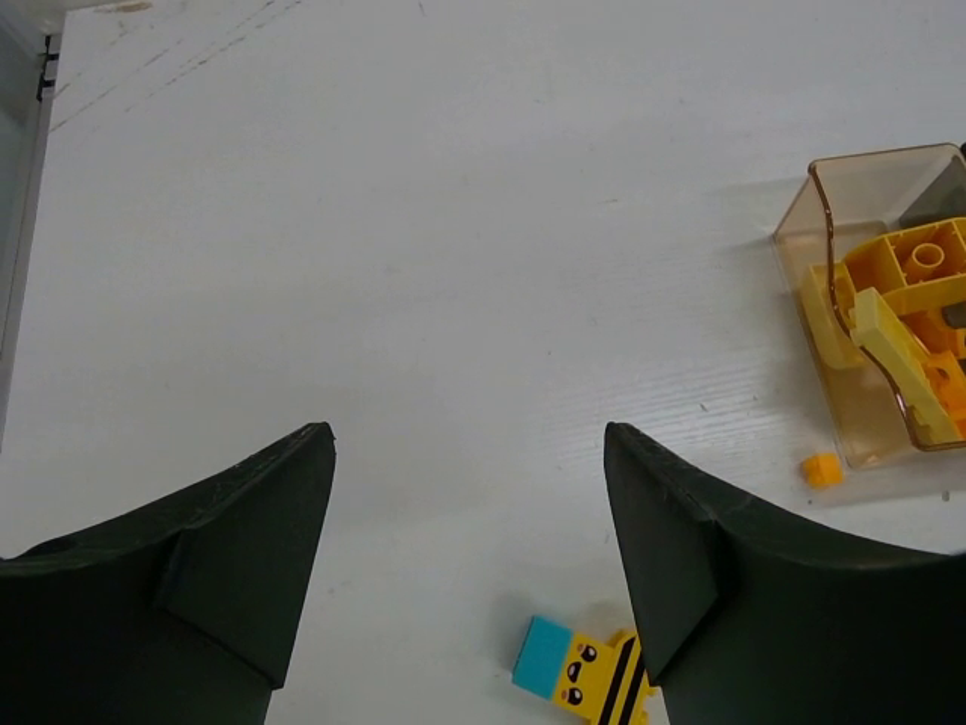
In the image, the sideways direction away from the black-striped yellow brick at 606,681 for the gripper is left.
Relative to the teal brick at 538,653, the gripper is on the left.
